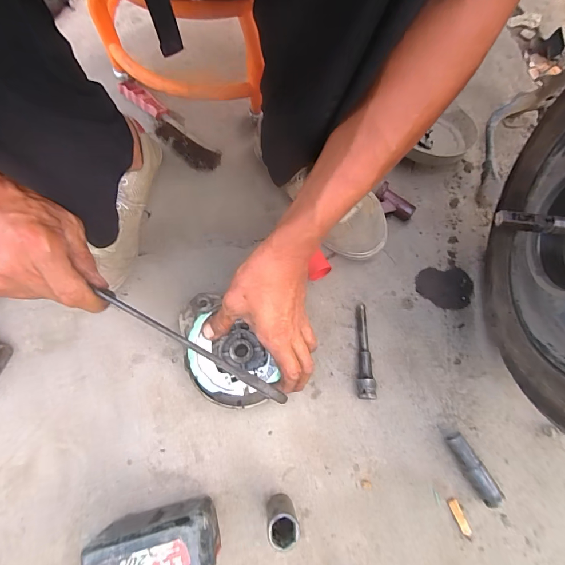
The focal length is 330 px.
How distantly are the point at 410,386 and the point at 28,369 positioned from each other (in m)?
0.48

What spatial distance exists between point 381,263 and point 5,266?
0.43 m

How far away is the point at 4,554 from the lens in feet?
1.13

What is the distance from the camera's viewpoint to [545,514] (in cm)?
38.2

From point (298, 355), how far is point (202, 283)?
19.1 centimetres

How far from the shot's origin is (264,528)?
1.187ft

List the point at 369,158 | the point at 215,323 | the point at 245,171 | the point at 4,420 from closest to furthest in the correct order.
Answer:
the point at 369,158, the point at 215,323, the point at 4,420, the point at 245,171

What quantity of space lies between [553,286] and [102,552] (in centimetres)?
47.0

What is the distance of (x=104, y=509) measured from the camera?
14.27 inches

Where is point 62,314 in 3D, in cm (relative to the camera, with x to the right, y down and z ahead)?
(-29.6, 4.3, 44.2)

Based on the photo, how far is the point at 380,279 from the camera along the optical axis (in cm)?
48.0

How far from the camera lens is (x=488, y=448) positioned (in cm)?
40.2

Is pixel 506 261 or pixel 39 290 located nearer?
pixel 39 290

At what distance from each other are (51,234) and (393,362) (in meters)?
0.40

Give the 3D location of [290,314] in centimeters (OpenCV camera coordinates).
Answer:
(0.8, 3.3, 33.5)

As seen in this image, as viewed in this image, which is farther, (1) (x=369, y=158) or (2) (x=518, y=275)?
(2) (x=518, y=275)

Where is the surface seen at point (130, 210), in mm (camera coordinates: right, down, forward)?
(-208, -98, 451)

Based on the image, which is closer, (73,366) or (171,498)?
(171,498)

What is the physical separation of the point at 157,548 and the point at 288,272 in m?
0.27

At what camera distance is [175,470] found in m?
0.38

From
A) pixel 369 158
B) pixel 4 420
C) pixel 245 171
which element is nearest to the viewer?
pixel 369 158

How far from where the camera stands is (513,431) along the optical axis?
414 millimetres

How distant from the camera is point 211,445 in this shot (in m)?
0.39
